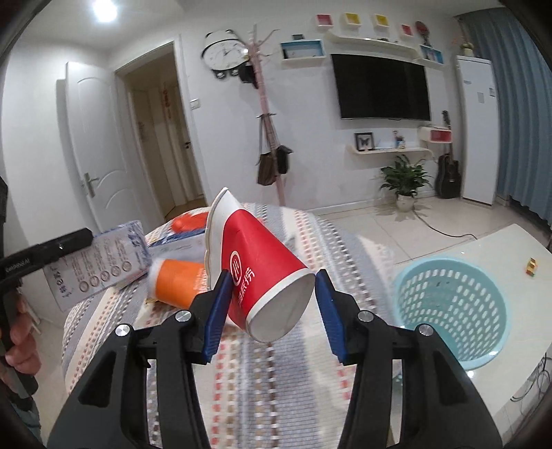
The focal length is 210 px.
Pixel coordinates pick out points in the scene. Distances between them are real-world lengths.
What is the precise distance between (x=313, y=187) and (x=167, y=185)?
8.068 feet

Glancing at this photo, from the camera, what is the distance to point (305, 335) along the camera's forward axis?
213 millimetres

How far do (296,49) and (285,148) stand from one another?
0.949 m

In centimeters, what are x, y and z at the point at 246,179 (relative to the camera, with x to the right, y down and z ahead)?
(-26.8, -40.9, 191.5)

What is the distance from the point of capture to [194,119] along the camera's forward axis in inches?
65.02

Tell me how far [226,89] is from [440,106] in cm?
229.2

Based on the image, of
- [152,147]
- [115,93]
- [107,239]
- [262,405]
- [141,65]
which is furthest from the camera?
[152,147]

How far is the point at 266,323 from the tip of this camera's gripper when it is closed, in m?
0.028

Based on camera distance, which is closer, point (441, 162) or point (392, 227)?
point (392, 227)

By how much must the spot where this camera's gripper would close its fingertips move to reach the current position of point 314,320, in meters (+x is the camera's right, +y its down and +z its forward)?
(0.044, 0.076, 0.099)

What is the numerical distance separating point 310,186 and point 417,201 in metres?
1.234

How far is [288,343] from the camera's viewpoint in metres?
0.207

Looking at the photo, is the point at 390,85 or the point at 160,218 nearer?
the point at 390,85

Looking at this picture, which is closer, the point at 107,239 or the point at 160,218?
the point at 107,239

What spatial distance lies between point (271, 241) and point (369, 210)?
2.080 metres

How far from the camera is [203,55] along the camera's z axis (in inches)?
53.34

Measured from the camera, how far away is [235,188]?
76.89 inches

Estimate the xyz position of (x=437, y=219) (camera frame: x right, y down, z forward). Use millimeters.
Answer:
(1526, -46, 1590)

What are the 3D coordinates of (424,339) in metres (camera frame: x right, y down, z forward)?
(0.058, 0.045, 0.059)

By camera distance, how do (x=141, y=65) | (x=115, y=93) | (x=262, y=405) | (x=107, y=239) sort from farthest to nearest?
(x=141, y=65)
(x=115, y=93)
(x=107, y=239)
(x=262, y=405)

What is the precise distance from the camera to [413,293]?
1.262ft

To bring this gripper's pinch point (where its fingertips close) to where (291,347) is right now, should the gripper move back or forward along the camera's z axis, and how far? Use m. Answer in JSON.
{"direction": "forward", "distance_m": 0.072}

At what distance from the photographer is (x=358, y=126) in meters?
1.714

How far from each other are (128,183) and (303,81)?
1938mm

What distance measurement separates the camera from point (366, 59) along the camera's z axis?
4.453 ft

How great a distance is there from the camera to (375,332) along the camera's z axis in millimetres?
67

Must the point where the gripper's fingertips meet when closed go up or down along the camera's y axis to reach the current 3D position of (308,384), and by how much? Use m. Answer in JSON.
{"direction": "down", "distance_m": 0.115}
